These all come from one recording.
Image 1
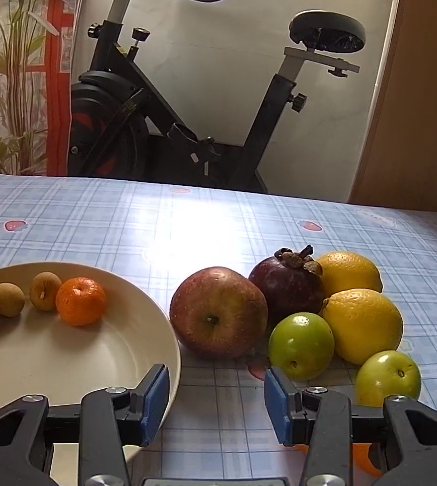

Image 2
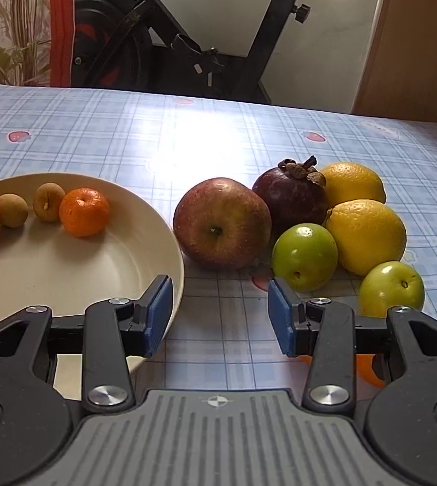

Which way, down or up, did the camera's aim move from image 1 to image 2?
down
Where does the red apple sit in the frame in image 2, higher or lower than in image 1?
higher
